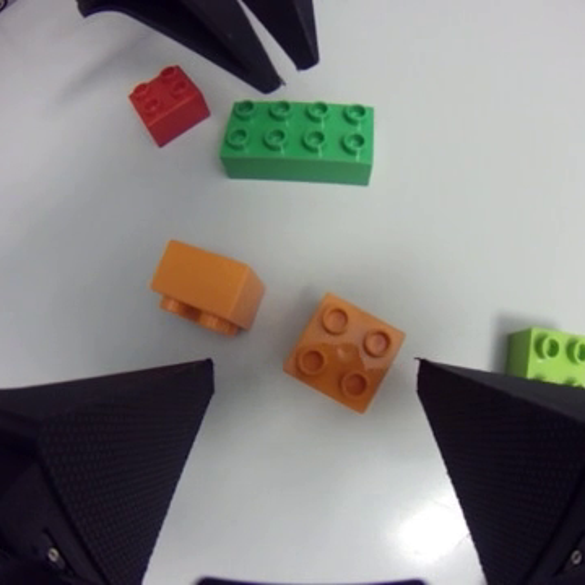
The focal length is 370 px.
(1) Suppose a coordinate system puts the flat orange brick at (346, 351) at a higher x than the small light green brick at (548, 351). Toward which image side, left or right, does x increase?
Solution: Left.
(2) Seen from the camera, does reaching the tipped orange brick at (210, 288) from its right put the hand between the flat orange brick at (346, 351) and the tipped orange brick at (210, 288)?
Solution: Yes.
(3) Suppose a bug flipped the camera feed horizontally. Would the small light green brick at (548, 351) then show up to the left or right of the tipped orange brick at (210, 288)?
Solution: Left.
